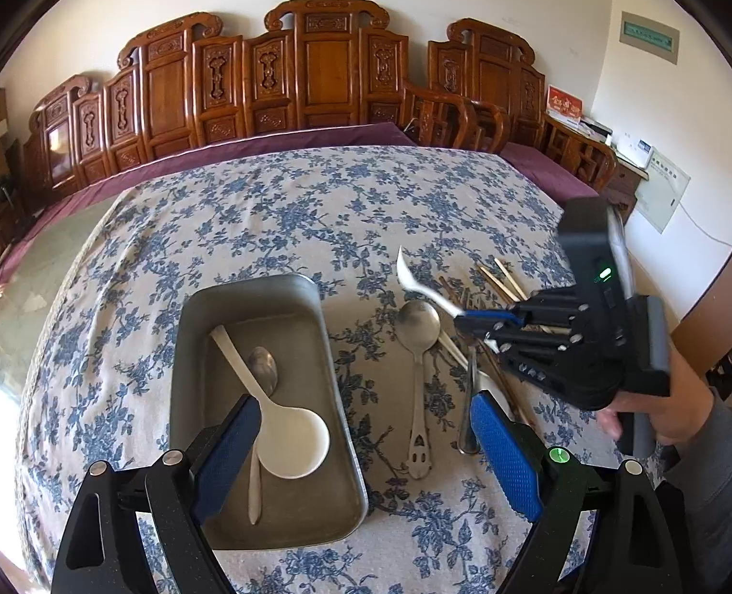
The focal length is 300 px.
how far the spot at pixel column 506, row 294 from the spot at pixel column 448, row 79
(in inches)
50.6
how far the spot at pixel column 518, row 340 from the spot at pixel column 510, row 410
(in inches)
3.2
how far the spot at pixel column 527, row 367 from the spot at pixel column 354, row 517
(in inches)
6.3
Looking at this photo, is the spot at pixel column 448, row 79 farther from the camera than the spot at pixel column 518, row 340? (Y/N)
Y
